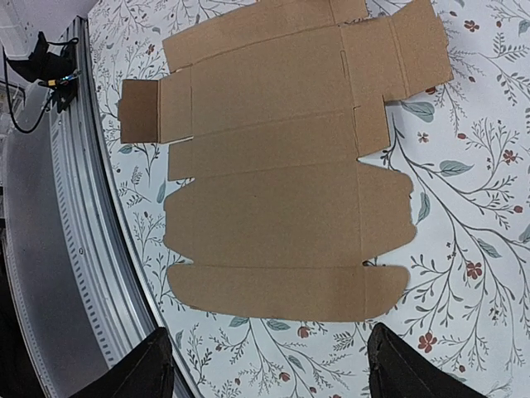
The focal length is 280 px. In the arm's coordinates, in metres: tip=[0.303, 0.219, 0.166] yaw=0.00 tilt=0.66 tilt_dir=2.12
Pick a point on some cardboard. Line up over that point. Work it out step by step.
Cardboard: pixel (278, 89)
Spot straight below the gripper: (336, 275)
Offset right in the image ≈ -0.047 m
Offset up in the image ≈ 0.185 m
Image right, in the arm's axes = (cos(yaw), sin(yaw)) = (cos(0.00), sin(0.00)) = (1.000, 0.000)
Image up, in the arm's axes = (-sin(yaw), cos(yaw)) = (0.000, 1.000)
Move = offset right × image right + offset up × image up = -0.047 × (1.000, 0.000) + 0.185 × (0.000, 1.000) = (-0.047, 0.185) m
Goal = tip + move = (0.303, 0.219) + (-0.047, 0.185) = (0.256, 0.404) m
Length of the move = √((-0.047)² + 0.185²) = 0.191 m
Lined up before moving (within 0.02 m)? 0.191 ≥ 0.02, so no
